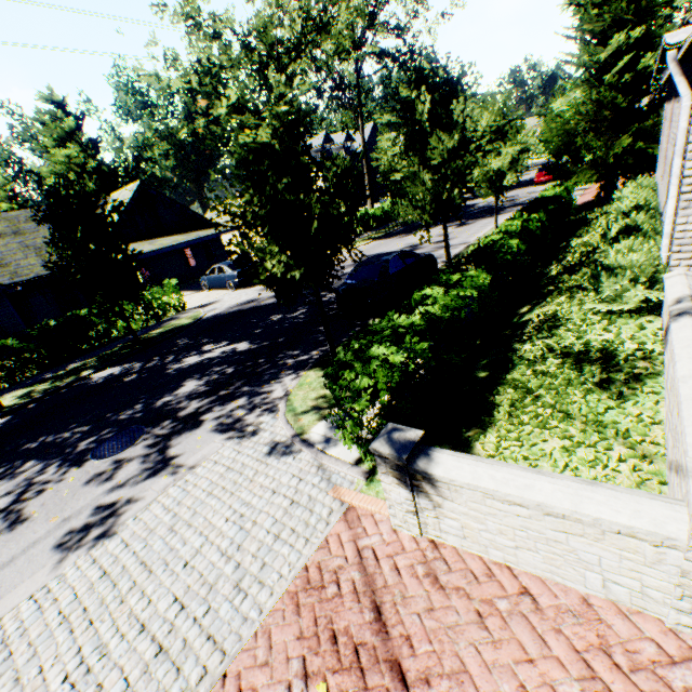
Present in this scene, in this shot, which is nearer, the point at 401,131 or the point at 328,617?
the point at 328,617

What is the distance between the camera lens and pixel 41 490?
22.9 ft

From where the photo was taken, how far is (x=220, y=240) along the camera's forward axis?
31.1 meters

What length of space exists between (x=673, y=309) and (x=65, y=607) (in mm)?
8853

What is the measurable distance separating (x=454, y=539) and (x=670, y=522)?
1.97m

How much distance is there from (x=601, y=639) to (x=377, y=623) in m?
1.87

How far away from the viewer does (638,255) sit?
5895 mm

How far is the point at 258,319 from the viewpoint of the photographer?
1435cm

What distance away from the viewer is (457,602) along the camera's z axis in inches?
130

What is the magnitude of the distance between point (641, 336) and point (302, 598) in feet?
20.5

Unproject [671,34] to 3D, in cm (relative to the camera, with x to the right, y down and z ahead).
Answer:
(407, -390, 432)

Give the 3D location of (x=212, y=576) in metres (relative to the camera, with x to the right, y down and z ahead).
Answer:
(-1.70, 2.94, 4.40)

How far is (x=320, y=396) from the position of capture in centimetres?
763

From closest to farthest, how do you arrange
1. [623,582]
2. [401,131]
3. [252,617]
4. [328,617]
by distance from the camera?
[623,582] < [328,617] < [252,617] < [401,131]

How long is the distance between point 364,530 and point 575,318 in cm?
553

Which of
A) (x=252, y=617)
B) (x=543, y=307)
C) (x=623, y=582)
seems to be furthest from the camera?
(x=543, y=307)

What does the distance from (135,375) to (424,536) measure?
11183 mm

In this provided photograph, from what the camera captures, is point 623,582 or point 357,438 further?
point 357,438

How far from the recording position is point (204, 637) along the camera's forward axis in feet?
12.5

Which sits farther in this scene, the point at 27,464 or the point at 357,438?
the point at 27,464

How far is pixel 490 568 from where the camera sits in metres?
3.50

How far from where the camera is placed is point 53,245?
12227mm

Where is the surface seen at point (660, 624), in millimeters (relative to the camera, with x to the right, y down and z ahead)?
(2433, 2156, 2680)
